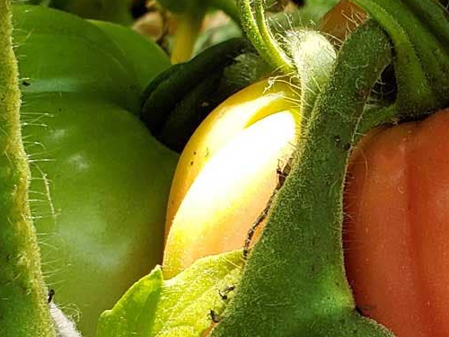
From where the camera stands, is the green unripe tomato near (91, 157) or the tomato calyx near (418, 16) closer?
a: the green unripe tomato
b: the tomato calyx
b
